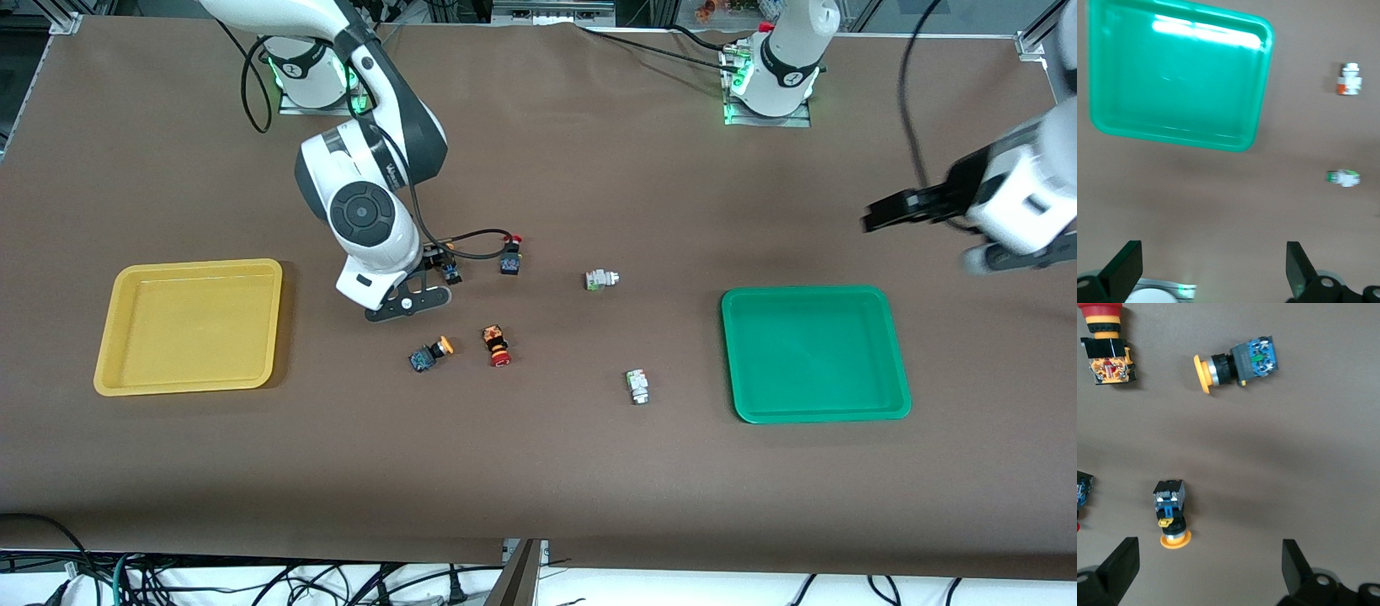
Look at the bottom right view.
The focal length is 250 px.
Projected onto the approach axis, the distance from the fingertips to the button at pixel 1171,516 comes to 0.117 m.
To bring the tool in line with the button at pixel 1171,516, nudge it left.
